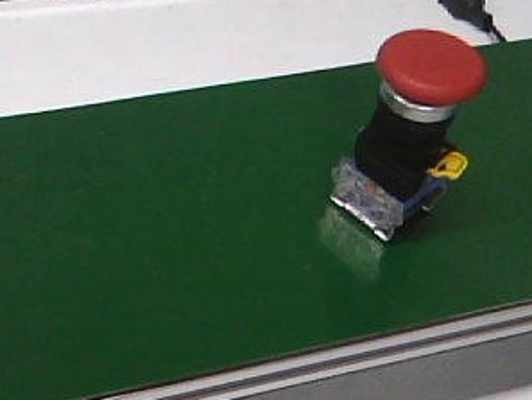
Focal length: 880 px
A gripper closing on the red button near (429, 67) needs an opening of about 3 cm.
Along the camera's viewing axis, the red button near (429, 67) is 29 cm out.
